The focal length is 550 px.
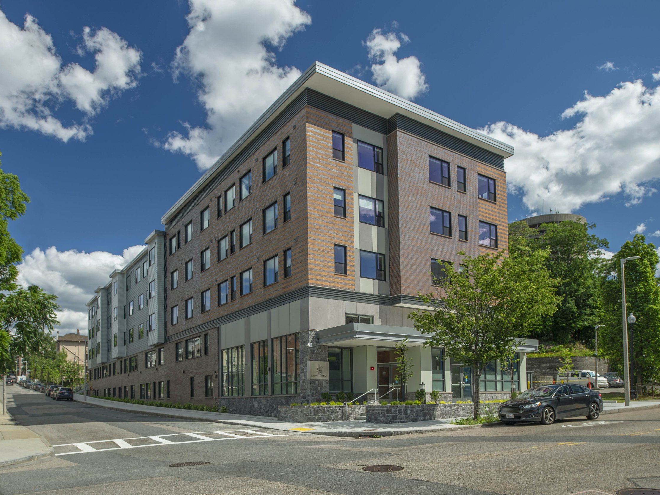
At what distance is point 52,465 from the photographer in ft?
46.8

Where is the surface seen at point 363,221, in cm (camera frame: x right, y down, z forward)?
(190, -151, 3162)

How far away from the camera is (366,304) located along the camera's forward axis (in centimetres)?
3073

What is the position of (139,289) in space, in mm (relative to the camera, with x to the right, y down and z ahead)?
(-21546, 4716, 62726)

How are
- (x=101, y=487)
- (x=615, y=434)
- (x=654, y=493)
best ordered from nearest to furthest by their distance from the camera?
1. (x=654, y=493)
2. (x=101, y=487)
3. (x=615, y=434)

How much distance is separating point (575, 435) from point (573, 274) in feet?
178

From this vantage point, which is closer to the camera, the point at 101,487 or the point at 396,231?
the point at 101,487

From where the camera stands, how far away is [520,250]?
2500 inches

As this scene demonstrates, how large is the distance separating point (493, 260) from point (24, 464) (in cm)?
1869

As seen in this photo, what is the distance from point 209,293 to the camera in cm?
4323

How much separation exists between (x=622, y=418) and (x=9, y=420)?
34.8 m

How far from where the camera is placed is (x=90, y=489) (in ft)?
32.8

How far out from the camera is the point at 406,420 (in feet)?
77.3

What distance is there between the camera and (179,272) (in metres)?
50.0

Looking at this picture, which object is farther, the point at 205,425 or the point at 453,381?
the point at 453,381

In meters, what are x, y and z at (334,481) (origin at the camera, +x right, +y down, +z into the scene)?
(0.09, 4.15, 9.84)

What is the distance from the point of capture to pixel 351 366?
30.1 metres

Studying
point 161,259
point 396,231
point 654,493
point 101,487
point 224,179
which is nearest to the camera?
point 654,493

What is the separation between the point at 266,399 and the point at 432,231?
1405 centimetres

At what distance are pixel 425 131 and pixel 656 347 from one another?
20.7m

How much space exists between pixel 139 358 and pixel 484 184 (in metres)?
42.5

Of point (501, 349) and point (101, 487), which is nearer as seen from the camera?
point (101, 487)

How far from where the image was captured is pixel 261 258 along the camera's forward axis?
113 ft
